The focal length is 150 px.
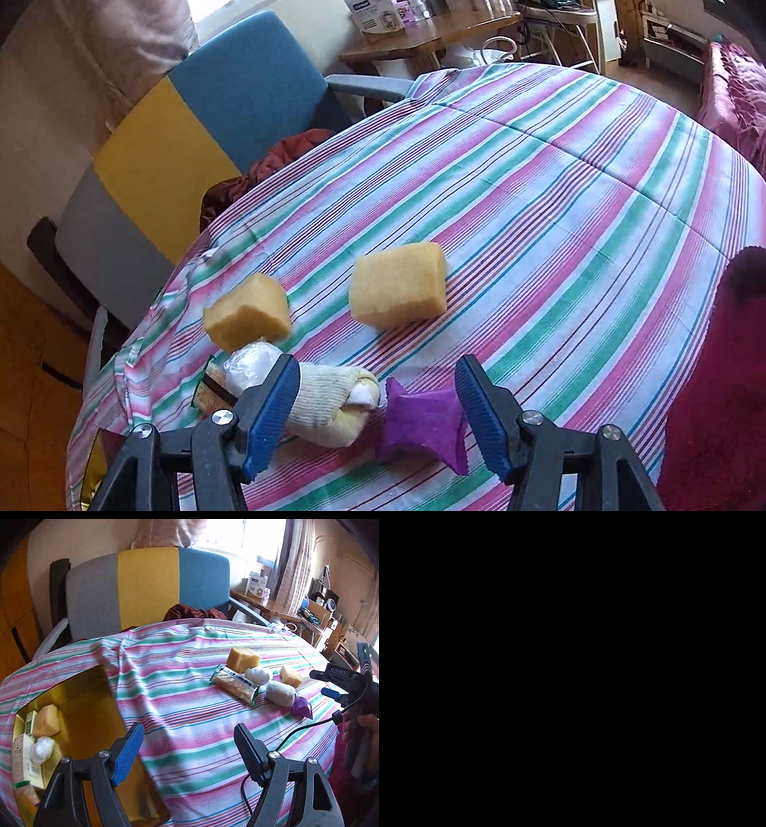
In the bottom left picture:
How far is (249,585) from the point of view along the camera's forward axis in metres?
0.947

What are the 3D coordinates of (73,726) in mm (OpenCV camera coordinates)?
(-221, 80, 206)

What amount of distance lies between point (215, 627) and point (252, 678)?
0.827 ft

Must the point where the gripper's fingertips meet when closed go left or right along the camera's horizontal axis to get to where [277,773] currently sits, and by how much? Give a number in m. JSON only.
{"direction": "right", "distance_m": 0.046}

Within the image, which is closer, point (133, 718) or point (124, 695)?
point (133, 718)

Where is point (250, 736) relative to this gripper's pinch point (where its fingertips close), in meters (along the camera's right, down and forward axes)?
(0.044, 0.001, -0.040)

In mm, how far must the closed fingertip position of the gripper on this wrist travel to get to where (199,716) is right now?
122

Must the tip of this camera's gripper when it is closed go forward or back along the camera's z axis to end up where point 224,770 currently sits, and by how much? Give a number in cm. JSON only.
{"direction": "forward", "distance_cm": 5.5}

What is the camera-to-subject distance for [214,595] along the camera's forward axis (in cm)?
84.8

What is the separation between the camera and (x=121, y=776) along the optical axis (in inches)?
2.50

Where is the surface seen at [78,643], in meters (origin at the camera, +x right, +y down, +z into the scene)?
(-0.356, -0.132, 0.358)

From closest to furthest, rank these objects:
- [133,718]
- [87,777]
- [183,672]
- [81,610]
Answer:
[87,777] < [133,718] < [183,672] < [81,610]

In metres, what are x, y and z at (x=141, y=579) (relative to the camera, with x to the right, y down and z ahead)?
(-0.275, -0.625, 0.664)

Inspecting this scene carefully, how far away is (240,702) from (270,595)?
1.595m

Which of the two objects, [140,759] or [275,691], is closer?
[140,759]

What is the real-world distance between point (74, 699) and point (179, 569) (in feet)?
2.910

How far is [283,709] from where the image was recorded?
0.279 m

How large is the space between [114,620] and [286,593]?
1.661 m

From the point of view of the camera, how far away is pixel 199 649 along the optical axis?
0.391 m

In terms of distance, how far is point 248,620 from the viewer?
1.414 metres

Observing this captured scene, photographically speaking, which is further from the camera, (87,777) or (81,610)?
(81,610)

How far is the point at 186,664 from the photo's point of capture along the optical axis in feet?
1.125

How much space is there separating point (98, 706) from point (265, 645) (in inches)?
21.30

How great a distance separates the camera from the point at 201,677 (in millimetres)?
316

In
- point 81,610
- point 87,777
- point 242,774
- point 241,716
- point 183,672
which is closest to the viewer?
point 87,777

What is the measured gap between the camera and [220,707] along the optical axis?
266 mm
